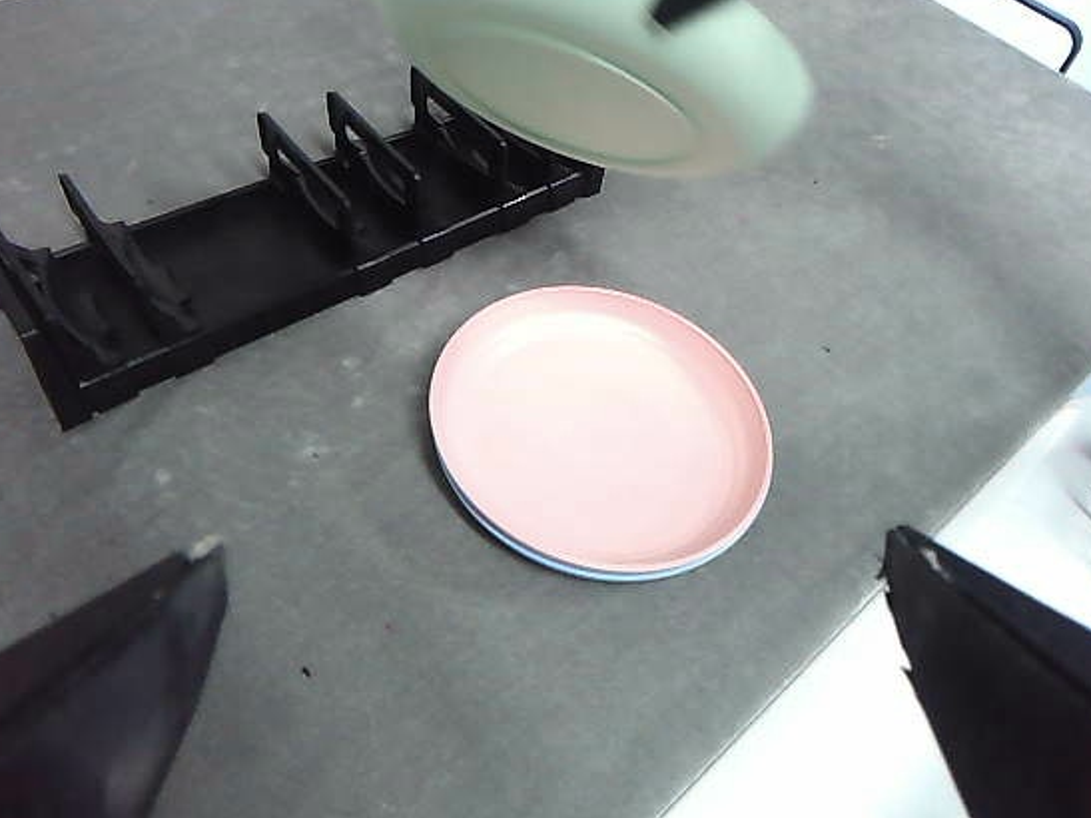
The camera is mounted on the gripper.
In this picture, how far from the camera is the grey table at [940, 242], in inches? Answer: The camera is 28.6 inches from the grey table at [940, 242].
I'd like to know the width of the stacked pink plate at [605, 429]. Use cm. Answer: Just about 19.9 centimeters.
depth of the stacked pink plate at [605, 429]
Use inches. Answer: Roughly 21.5 inches.
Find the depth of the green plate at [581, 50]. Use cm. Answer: Around 36.3 centimeters.
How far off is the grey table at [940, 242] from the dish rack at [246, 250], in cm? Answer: About 52.7 centimeters.
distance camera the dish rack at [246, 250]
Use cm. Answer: The depth is 60.1 centimeters.
